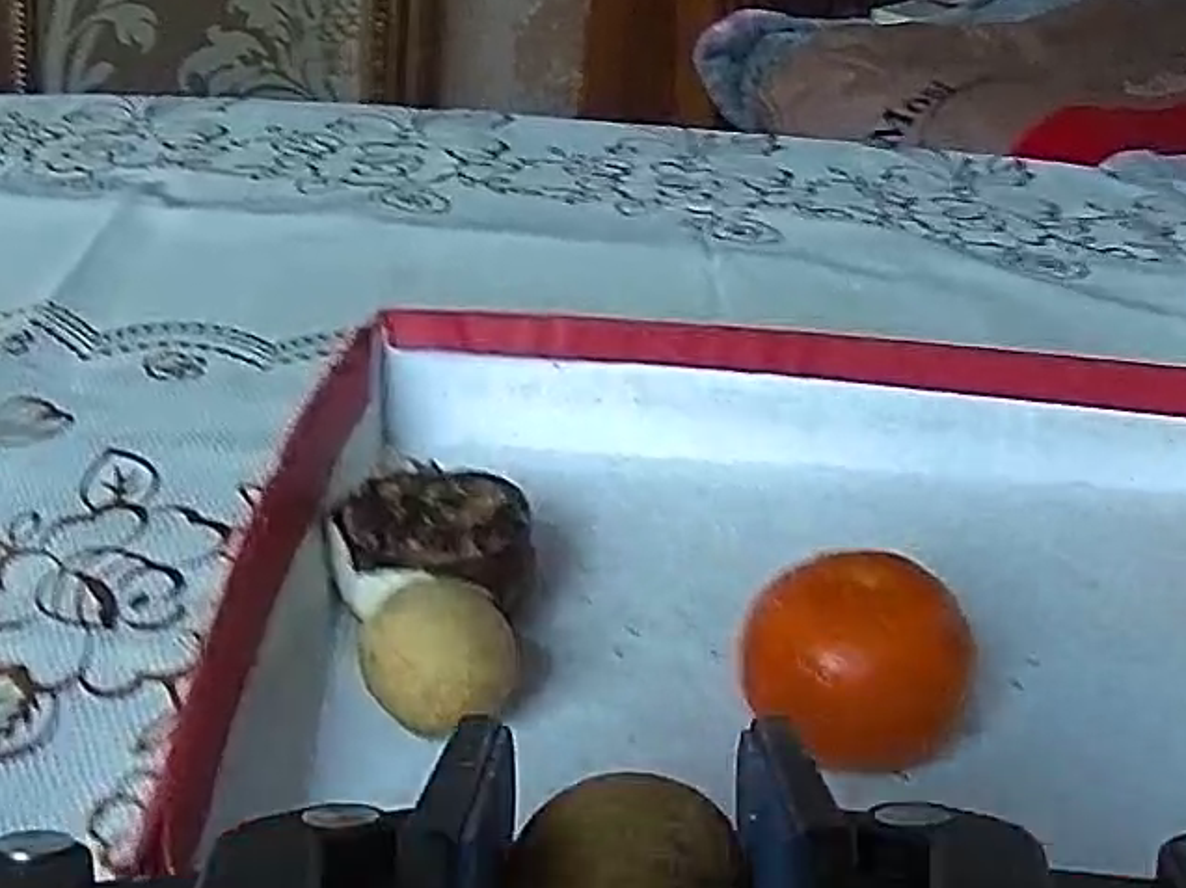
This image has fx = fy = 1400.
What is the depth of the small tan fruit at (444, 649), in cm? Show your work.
Actual span: about 2.8 cm
Endpoints: (365, 683), (511, 622)
Apparent span = sqrt((511 - 365)^2 + (683 - 622)^2) = 158 px
Depth = focal length * actual span / apparent span = 1400 * 2.8 / 158 = 24.8 cm
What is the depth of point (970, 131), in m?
1.063
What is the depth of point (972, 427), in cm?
34.7
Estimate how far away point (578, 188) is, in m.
0.545
